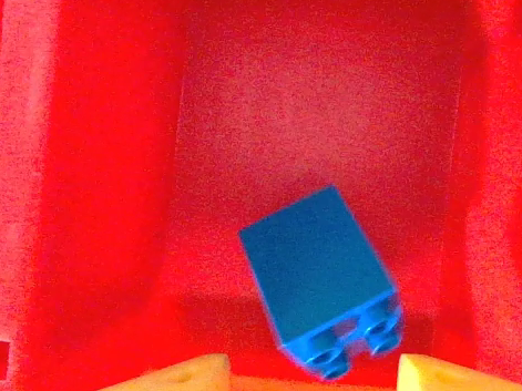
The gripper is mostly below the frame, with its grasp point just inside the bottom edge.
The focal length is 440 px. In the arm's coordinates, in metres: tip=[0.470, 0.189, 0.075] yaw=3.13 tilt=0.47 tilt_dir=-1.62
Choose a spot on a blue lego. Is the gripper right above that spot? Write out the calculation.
Blue lego: at (328, 290)
Where the gripper would land: (313, 349)
Error right in the image: about 0.005 m
Error up in the image: about 0.014 m
Image right, in the arm's axes = (cos(yaw), sin(yaw)) = (cos(3.13), sin(3.13)) = (-1.000, 0.012)
Image up, in the arm's axes = (-sin(yaw), cos(yaw)) = (-0.012, -1.000)
Move = error right * image right + error up * image up = 0.005 * (-1.000, 0.012) + 0.014 * (-0.012, -1.000) = (-0.005, -0.014) m
Goal = tip + move = (0.470, 0.189) + (-0.005, -0.014) = (0.465, 0.175) m
Distance to move = sqrt((-0.005)^2 + (-0.014)^2) = 0.015 m
Lined up (within 0.02 m)? 0.015 < 0.02, so yes
